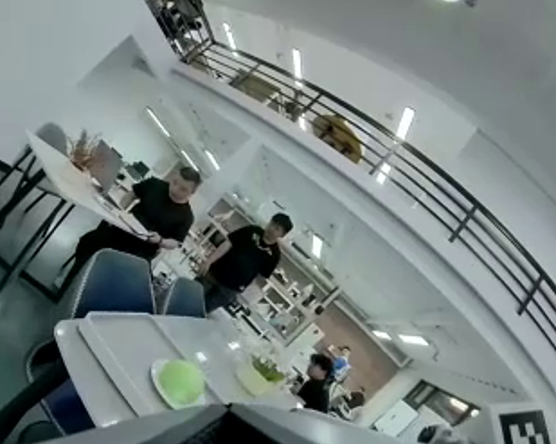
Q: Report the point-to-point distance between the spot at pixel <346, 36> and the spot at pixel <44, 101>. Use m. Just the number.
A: 4.10
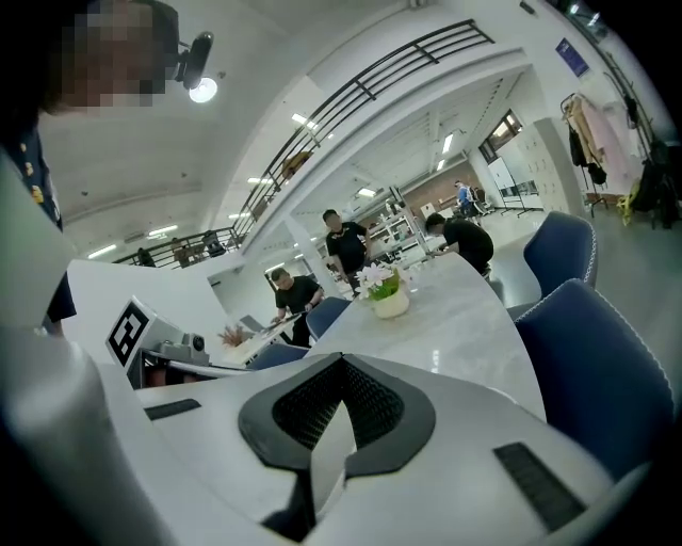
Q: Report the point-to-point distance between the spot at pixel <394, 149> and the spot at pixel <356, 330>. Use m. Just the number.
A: 3.84
